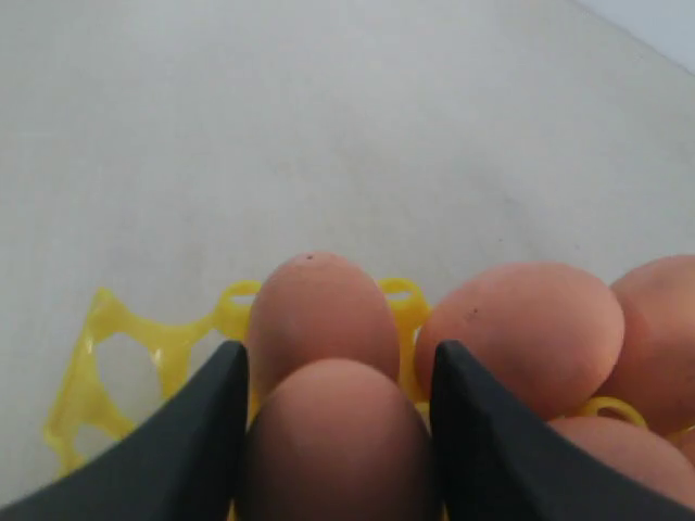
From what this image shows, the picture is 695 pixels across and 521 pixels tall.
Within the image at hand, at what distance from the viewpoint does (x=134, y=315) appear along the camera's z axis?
0.655ft

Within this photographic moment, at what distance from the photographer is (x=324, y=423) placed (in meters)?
0.086

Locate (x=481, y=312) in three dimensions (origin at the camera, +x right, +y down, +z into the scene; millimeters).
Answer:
(35, 19, 137)

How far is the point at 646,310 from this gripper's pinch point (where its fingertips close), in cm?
7.7

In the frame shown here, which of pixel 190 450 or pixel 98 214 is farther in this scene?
pixel 98 214

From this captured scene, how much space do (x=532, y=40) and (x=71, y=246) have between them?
0.377m

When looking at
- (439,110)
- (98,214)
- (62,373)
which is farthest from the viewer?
(439,110)

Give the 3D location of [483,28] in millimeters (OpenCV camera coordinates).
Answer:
(116, -175, 452)

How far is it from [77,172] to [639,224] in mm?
275

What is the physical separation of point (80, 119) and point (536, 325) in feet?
0.907

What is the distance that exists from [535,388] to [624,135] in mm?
258

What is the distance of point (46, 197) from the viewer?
0.822 ft

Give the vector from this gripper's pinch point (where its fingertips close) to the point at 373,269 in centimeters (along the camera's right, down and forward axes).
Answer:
(1.2, -1.8, 10.6)

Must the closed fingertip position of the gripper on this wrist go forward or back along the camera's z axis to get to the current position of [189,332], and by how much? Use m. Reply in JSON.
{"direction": "forward", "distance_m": 0.074}

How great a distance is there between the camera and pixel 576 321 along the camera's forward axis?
0.410 feet

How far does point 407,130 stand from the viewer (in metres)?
0.317

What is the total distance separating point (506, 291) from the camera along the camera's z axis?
0.138 m

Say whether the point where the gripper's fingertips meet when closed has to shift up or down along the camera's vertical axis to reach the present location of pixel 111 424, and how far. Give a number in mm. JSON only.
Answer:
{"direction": "down", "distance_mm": 26}

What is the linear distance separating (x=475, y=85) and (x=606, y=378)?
0.921 feet

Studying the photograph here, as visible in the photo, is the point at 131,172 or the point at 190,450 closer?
the point at 190,450

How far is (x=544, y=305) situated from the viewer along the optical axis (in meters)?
0.129

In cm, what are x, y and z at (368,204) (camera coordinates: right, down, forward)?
(1.1, -1.6, 26.1)

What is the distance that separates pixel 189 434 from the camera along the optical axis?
0.251 feet

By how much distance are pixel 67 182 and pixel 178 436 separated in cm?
22.0

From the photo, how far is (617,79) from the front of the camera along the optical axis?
1.272ft

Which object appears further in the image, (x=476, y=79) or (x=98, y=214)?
(x=476, y=79)

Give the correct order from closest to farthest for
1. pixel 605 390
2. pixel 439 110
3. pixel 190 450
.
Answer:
pixel 190 450 → pixel 605 390 → pixel 439 110
